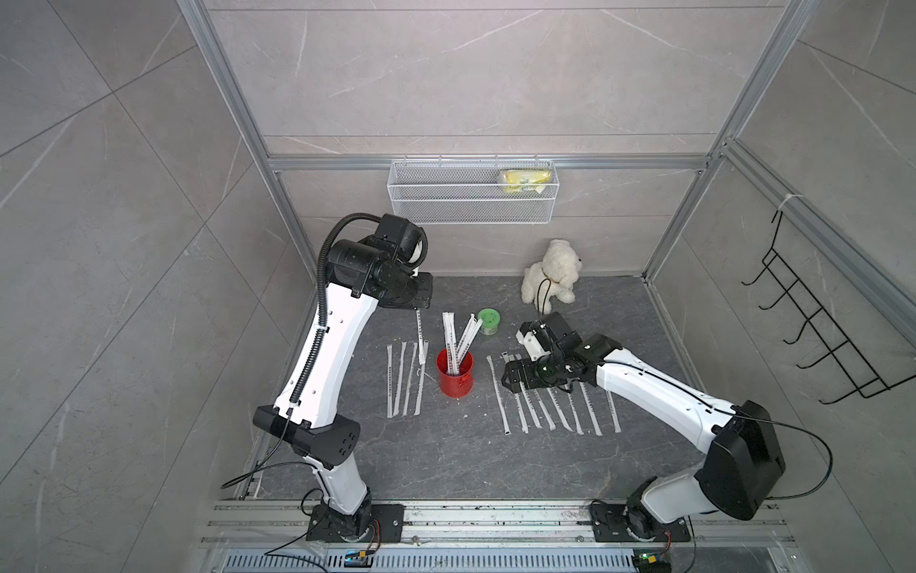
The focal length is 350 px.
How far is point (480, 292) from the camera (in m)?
1.186
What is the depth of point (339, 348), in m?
0.440
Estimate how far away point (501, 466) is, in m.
0.832
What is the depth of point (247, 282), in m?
0.880
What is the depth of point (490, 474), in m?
0.819
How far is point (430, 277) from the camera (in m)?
0.620
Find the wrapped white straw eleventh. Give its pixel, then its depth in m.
(402, 359), 1.008 m
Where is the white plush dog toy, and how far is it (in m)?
(559, 266), 0.993 m
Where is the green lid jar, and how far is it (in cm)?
(491, 317), 105.1 cm
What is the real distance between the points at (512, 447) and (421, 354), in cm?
33.6
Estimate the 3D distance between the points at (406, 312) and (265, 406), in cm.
70.1
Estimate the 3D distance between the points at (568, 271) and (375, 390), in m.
0.635
